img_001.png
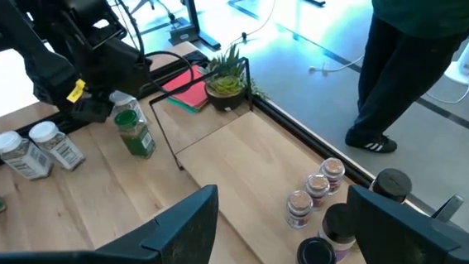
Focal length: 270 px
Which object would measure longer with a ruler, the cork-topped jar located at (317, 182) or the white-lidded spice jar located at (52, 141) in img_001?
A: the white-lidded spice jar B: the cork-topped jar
A
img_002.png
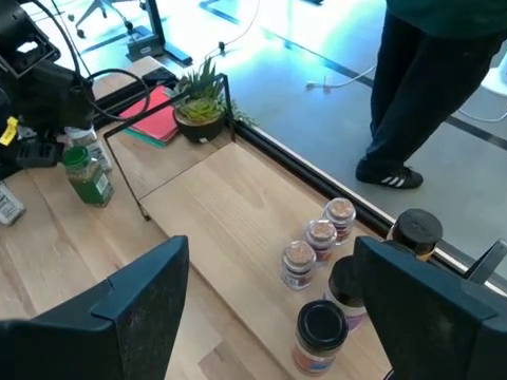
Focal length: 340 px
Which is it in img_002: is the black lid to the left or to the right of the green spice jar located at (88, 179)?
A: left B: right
B
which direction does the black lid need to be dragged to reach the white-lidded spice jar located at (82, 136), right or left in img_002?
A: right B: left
B
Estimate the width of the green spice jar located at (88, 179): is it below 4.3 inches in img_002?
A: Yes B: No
A
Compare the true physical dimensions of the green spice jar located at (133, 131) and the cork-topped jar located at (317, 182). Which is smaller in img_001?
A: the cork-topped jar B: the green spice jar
A
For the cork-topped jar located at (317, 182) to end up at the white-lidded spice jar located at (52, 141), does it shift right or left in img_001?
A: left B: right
A
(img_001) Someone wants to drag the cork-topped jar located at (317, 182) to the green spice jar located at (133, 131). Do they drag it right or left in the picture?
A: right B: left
B
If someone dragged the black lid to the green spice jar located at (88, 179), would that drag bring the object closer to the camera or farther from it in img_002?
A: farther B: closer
A
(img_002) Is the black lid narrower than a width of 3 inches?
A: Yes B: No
A
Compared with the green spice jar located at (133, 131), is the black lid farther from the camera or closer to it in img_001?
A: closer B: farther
A
